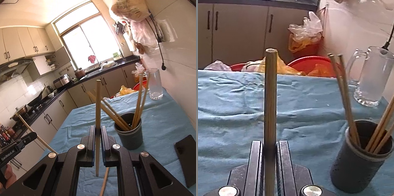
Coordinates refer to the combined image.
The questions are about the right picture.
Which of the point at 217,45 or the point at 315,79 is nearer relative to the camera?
the point at 315,79

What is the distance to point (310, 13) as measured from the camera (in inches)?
49.39

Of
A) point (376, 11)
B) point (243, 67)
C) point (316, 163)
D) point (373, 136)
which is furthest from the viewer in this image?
point (243, 67)

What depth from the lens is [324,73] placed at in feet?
3.45

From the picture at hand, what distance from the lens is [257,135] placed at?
428mm

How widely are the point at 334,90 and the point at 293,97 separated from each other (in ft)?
0.47

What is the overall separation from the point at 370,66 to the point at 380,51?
0.06 metres

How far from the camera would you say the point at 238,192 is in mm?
78

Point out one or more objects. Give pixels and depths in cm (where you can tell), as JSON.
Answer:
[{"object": "dark holder cup", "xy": [361, 164], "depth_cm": 31.2}, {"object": "blue tablecloth", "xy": [199, 138], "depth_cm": 38.1}, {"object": "glass mug", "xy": [372, 79]}]

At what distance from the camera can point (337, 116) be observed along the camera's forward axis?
0.53 m

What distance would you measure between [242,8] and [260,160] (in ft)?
4.73

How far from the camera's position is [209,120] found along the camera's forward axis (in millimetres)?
429

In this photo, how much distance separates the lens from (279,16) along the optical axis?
1447mm

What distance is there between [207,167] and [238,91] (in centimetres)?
24.7

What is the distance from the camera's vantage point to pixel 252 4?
53.72 inches

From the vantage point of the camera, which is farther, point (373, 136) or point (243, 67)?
point (243, 67)

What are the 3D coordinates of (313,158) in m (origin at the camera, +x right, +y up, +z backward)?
(0.034, -0.111, -0.406)

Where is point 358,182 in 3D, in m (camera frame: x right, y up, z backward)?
(0.103, -0.134, -0.335)
